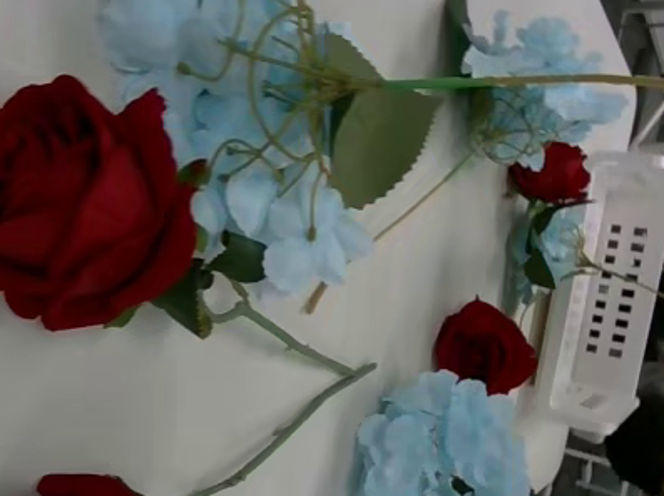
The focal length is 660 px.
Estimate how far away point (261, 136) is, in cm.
27.9
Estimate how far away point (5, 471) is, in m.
0.261
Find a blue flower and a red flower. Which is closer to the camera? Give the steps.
Blue flower: at (434, 465), depth ≈ 49.5 cm
Red flower: at (475, 341), depth ≈ 58.6 cm
Compare the depths: 49.5 < 58.6
Answer: blue flower
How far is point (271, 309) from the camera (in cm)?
38.7
